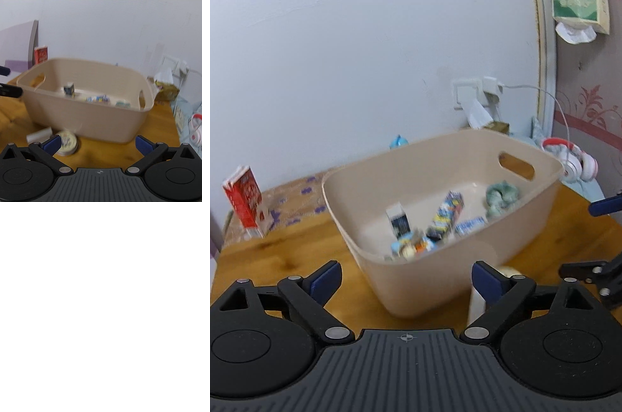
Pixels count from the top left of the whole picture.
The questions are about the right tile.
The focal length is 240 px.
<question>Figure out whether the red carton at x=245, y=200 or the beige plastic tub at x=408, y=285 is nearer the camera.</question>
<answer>beige plastic tub</answer>
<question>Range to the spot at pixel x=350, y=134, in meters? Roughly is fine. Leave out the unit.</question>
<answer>0.58</answer>
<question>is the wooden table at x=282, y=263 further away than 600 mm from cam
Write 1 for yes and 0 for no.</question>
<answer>0</answer>
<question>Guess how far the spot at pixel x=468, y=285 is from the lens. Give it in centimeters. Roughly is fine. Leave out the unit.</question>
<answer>27</answer>
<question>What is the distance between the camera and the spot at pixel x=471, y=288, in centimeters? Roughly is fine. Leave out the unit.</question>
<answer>28</answer>
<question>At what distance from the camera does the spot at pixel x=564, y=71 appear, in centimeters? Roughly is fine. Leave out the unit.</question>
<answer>61</answer>
